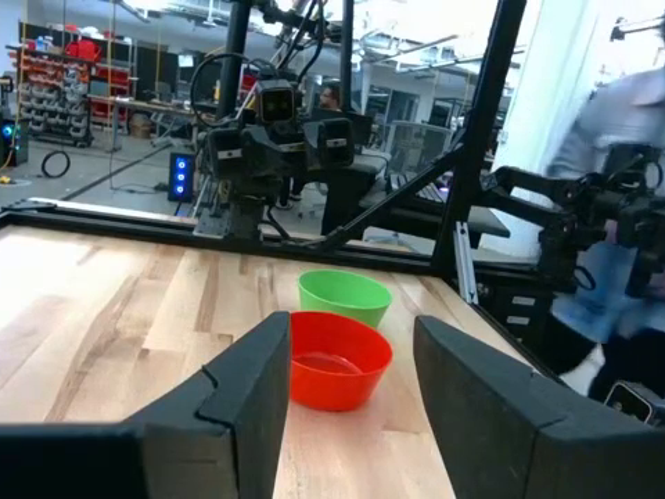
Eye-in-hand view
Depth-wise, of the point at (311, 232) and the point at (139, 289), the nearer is the point at (139, 289).
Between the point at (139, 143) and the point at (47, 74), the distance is 85.0 cm.
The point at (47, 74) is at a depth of 346.0 cm.
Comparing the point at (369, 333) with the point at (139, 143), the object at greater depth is the point at (139, 143).
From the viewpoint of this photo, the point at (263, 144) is 53.2 cm away.
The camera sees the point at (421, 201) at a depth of 78.0 cm.
